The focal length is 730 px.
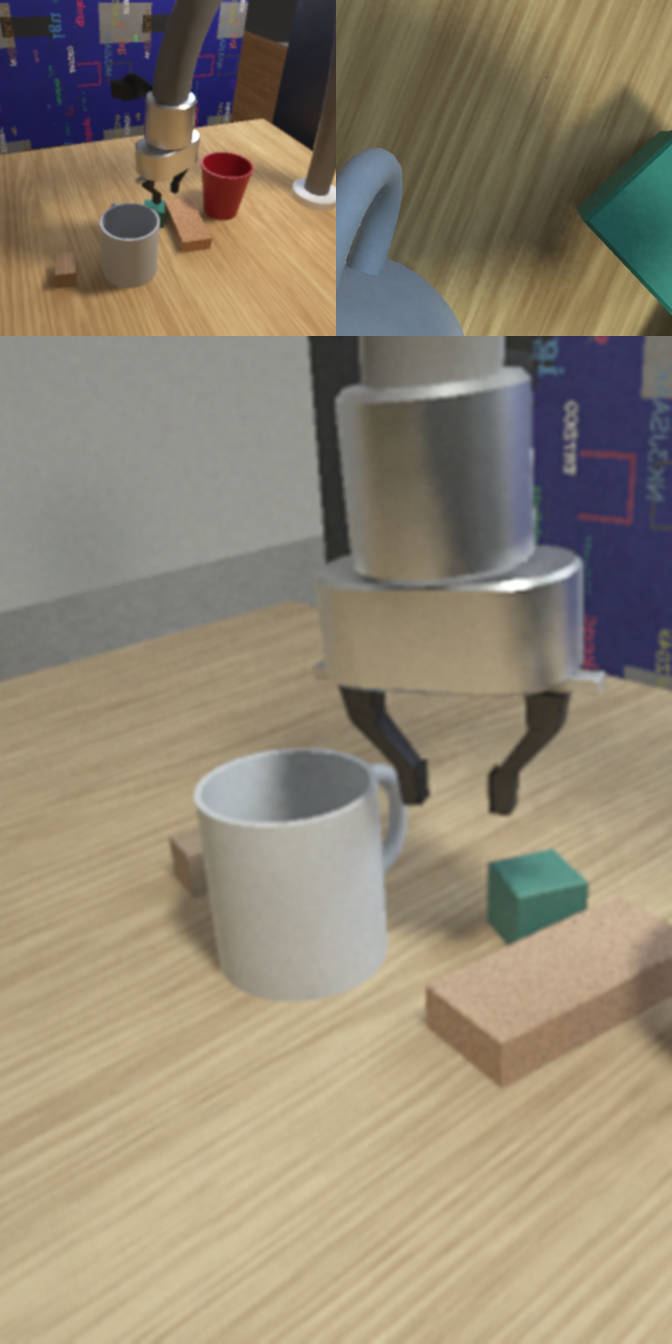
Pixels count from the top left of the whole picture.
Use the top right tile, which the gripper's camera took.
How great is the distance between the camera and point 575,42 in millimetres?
229

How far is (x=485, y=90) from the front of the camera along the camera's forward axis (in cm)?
23.1

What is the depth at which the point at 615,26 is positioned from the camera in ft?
0.75

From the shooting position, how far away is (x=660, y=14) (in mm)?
227

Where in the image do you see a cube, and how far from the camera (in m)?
[671, 217], 0.194 m

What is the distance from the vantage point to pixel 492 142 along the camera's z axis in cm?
23.1

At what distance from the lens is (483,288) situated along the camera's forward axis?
0.766ft

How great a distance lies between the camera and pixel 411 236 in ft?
0.77

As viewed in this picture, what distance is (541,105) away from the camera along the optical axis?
23.0cm

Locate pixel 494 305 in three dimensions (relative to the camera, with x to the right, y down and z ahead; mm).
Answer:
(-3, 45, 233)
